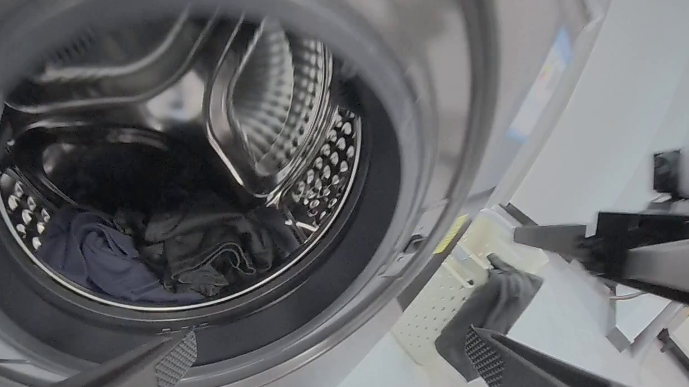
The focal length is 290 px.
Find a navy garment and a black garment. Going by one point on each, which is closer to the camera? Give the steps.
Navy garment: at (85, 247), depth ≈ 26.1 cm
Black garment: at (204, 247), depth ≈ 30.8 cm
Comparison: 26.1 < 30.8
Closer: navy garment
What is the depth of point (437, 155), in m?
0.219
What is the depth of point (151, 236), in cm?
28.9
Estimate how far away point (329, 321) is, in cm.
29.3
